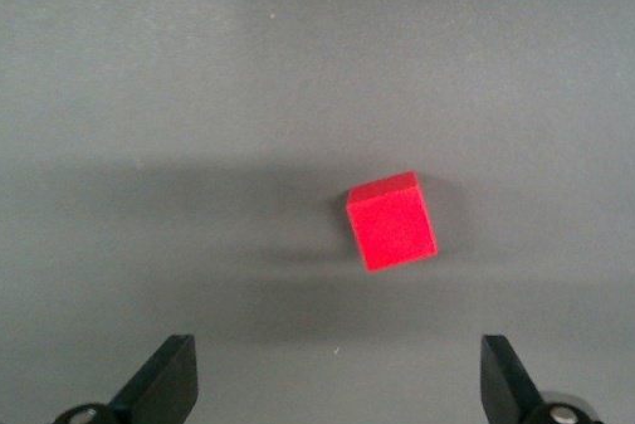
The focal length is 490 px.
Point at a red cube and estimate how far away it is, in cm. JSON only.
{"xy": [390, 220], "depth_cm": 22.6}
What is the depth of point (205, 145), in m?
0.258
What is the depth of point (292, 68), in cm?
25.0
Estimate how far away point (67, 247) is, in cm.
27.0
